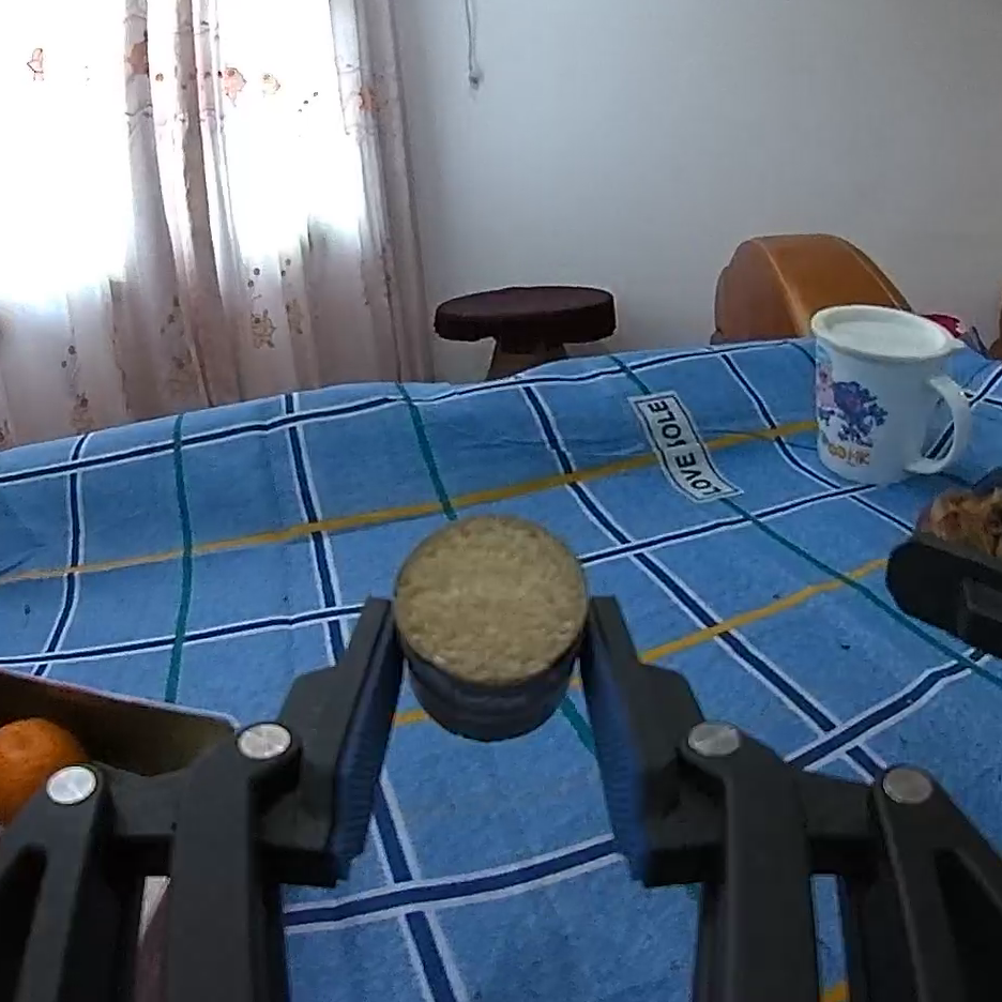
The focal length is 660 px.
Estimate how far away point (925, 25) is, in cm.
170.7
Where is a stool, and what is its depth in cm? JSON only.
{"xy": [535, 320], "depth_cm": 203.0}
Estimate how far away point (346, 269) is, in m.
2.064
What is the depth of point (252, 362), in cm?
161.6
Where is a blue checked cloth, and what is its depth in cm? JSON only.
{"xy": [201, 558], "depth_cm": 34.4}
